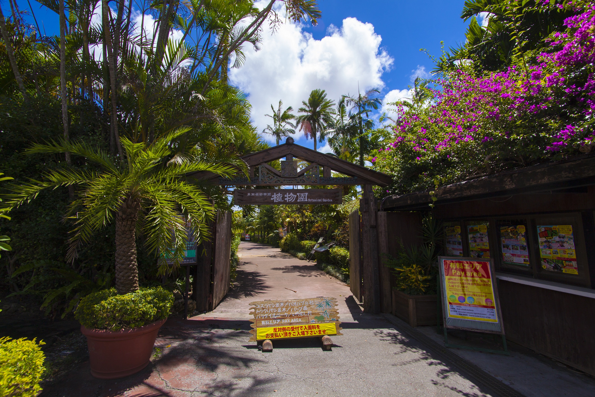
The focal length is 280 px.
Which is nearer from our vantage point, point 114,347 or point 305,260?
point 114,347

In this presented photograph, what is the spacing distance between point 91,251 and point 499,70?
927cm

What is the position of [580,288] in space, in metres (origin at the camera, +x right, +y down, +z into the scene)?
(3.62, 1.15, 3.55)

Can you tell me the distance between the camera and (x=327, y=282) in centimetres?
990

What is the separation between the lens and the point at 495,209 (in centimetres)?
482

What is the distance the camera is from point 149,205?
4.32 m

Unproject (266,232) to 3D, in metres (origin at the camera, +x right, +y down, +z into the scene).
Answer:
(-4.16, 4.51, 37.25)

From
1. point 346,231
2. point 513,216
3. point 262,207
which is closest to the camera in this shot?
point 513,216

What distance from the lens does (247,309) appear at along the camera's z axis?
6.55 metres

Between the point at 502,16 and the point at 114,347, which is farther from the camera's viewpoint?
the point at 502,16

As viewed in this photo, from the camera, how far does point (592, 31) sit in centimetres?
346

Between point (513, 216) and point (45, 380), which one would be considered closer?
point (45, 380)

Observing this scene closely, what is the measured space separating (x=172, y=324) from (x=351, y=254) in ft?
14.8

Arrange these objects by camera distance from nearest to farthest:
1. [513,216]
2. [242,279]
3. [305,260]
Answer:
[513,216]
[242,279]
[305,260]

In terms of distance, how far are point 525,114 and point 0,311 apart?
371 inches

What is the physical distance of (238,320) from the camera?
18.6ft

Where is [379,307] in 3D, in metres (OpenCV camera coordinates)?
(1.81, 2.40, 6.12)

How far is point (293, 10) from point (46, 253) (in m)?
6.82

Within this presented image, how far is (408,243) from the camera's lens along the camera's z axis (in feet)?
20.5

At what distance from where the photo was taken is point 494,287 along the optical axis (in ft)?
14.2

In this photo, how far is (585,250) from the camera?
362 cm

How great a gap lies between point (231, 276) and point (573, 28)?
1003 cm

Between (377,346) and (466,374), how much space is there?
50.3 inches
